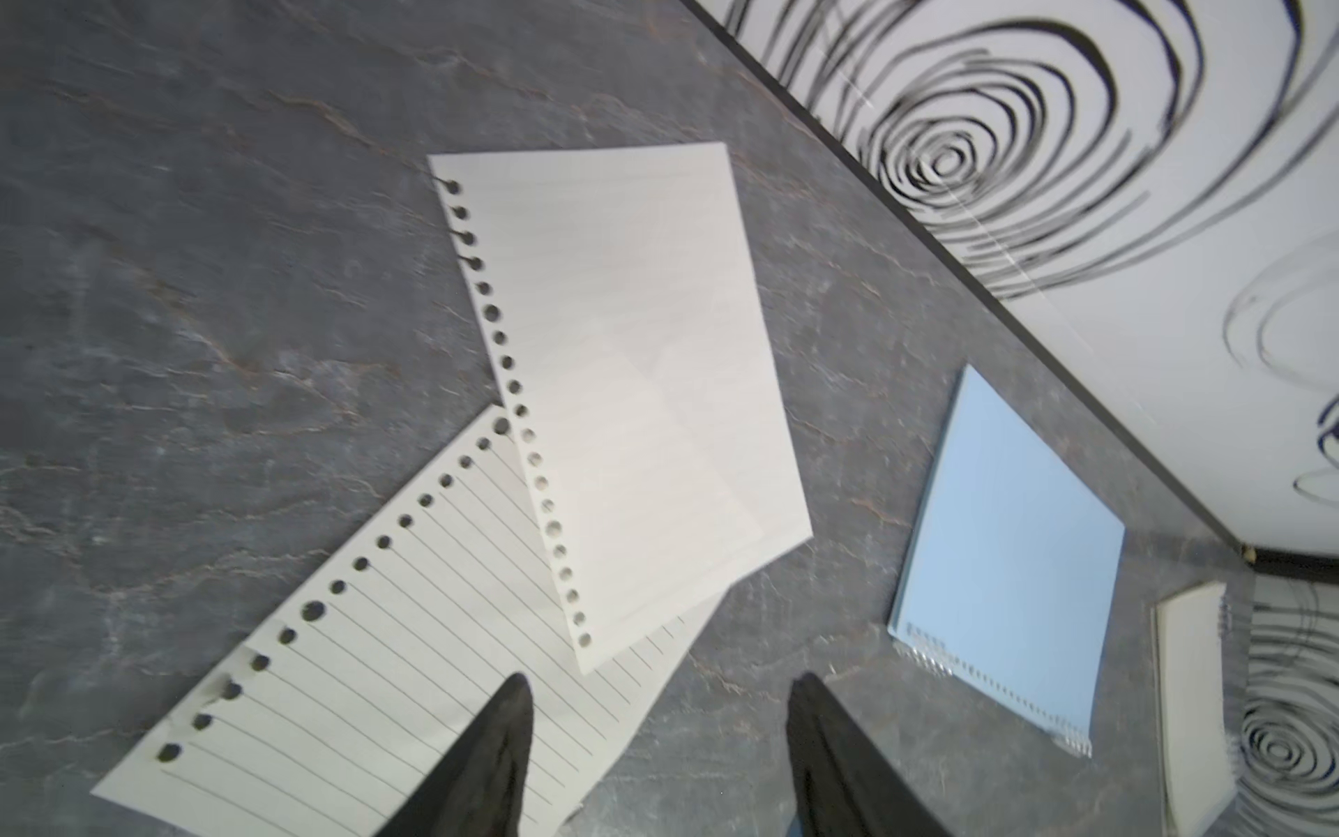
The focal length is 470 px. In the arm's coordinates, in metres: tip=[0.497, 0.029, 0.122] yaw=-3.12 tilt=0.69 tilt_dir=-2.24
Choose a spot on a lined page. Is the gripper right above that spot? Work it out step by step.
Lined page: at (304, 739)
Where the gripper would land: (538, 565)
Gap right in the image ≈ -0.078 m
Gap up in the image ≈ -0.045 m
Image right, in the arm's axes = (cos(yaw), sin(yaw)) = (cos(-3.12), sin(-3.12)) = (-1.000, -0.022)
Image up, in the arm's axes = (-sin(yaw), cos(yaw)) = (0.022, -1.000)
Move = gap right · image right + gap up · image up = -0.078 · (-1.000, -0.022) + (-0.045) · (0.022, -1.000) = (0.077, 0.047) m
New position = tip + move = (0.497, 0.029) + (0.077, 0.047) = (0.574, 0.076) m
Length of the move = √(0.077² + 0.047²) = 0.090 m
Lined up (within 0.02 m)? 0.090 ≥ 0.02, so no
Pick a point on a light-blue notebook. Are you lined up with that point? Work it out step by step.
Light-blue notebook: at (1001, 608)
Where the gripper would land: (538, 565)
Gap right in the image ≈ 0.335 m
Gap up in the image ≈ -0.065 m
Image right, in the arm's axes = (cos(yaw), sin(yaw)) = (cos(-3.12), sin(-3.12)) = (-1.000, -0.022)
Image up, in the arm's axes = (-sin(yaw), cos(yaw)) = (0.022, -1.000)
Move = gap right · image right + gap up · image up = 0.335 · (-1.000, -0.022) + (-0.065) · (0.022, -1.000) = (-0.336, 0.058) m
New position = tip + move = (0.497, 0.029) + (-0.336, 0.058) = (0.161, 0.087) m
Length of the move = √((-0.336)² + 0.058²) = 0.341 m
Lined up (within 0.02 m)? 0.341 ≥ 0.02, so no
